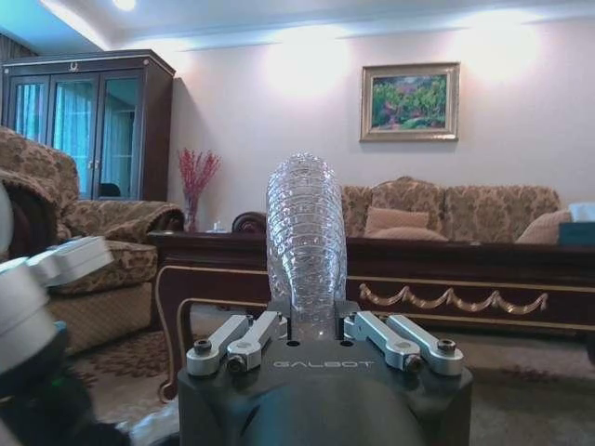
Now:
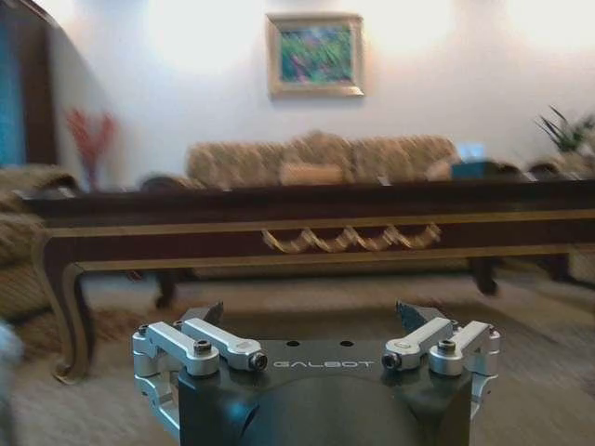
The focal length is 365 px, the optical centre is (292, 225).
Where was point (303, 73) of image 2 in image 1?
[395, 120]
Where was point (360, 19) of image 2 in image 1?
[456, 65]
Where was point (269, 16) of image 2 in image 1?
[364, 66]
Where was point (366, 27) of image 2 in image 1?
[462, 72]
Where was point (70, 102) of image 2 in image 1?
[182, 143]
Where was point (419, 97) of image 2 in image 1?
[520, 143]
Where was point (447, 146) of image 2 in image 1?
[552, 197]
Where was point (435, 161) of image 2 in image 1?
[537, 213]
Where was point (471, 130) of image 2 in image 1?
[583, 180]
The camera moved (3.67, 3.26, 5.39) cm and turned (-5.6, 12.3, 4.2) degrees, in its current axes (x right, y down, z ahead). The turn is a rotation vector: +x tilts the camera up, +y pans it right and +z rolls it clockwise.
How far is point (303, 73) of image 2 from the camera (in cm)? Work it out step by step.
In image 1: (395, 120)
Lens distortion: small
Without the rotation = (395, 120) rotated by (5.6, -12.3, -4.2) degrees = (307, 80)
Parallax in y = 80 − 73 = 7 px, too small to triangulate
Depth ≈ 302.7 cm
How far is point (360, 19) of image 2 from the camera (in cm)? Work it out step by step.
In image 1: (456, 65)
Lens distortion: small
Without the rotation = (456, 65) rotated by (5.6, -12.3, -4.2) degrees = (362, 24)
Parallax in y = 24 − 19 = 5 px, too small to triangulate
Depth ≈ 298.2 cm
